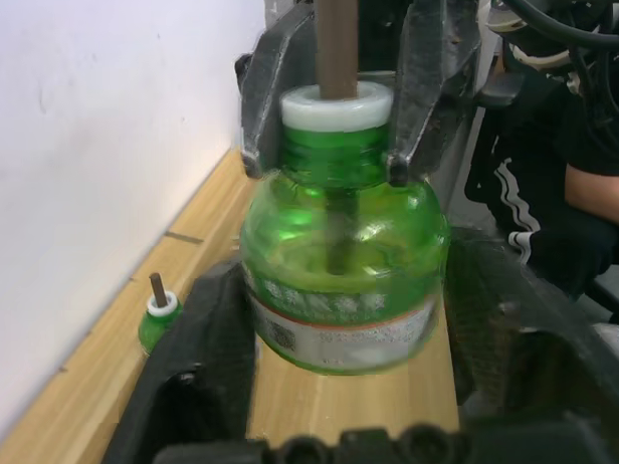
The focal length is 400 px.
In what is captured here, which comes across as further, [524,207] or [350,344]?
[524,207]

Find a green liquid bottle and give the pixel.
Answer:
[342,280]

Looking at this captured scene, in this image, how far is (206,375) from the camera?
0.209 feet

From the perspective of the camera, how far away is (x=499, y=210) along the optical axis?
2.933 ft

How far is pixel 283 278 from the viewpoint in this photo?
0.249 feet

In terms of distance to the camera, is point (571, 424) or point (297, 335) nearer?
point (571, 424)

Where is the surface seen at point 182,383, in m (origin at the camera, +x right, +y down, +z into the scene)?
(-0.020, 0.024, 0.062)

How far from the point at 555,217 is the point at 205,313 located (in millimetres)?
923

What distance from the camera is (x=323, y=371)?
0.262 ft

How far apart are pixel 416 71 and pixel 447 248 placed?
0.116ft

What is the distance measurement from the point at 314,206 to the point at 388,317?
0.082 ft

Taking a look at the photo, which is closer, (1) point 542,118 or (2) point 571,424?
(2) point 571,424

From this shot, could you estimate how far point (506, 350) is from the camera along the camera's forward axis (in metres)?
0.064

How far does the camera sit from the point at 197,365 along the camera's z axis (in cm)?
6.3

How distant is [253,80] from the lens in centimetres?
7.5

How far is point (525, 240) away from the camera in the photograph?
0.841m

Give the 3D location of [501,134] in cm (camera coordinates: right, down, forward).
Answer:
(43.7, -22.2, 88.6)

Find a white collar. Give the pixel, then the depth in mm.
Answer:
[337, 108], 63 mm

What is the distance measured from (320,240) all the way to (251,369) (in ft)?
0.101
